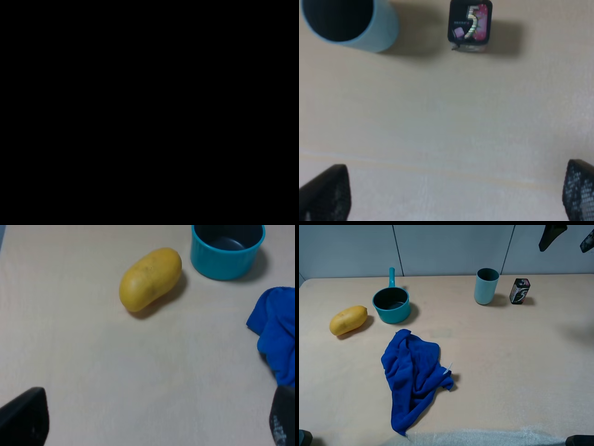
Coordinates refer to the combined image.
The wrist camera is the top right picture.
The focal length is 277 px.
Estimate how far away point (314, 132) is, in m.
0.379
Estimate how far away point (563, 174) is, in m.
0.353
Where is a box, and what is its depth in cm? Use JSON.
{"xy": [470, 25], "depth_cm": 26.5}
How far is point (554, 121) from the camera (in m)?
0.347
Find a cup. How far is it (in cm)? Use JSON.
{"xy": [347, 21], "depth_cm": 32.2}
